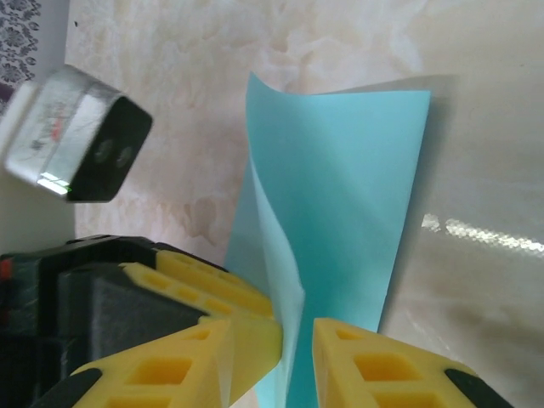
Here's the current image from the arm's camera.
To get my fingers lined up with the paper at [327, 187], which way and how far do I move sideways? Use a full sentence.
=> Relative to the jaws, the side-to-side position of the paper at [327, 187] is 22 millimetres to the right.
Homework: in the wrist camera image, how far above or below the gripper axis is the paper at [327, 187]? Use a full sentence.
=> To bring the jaws onto the paper at [327, 187] vertically in the wrist view, the gripper should travel 21 millimetres up.
100 millimetres forward along the gripper axis — would that still leave it short of the paper at [327, 187]?
=> No
